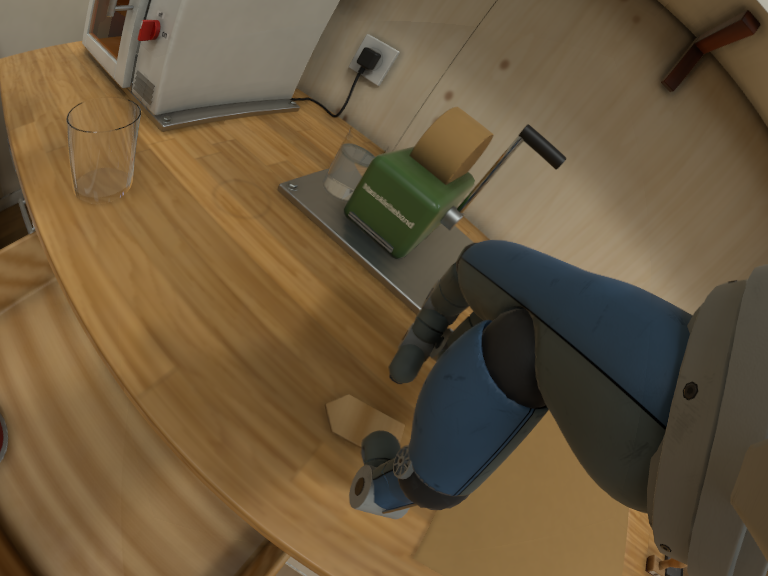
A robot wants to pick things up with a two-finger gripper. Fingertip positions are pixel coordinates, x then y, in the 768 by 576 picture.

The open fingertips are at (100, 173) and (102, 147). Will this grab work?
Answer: Yes

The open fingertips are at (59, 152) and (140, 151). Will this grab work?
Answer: Yes

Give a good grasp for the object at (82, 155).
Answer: [[59, 156], [140, 152]]

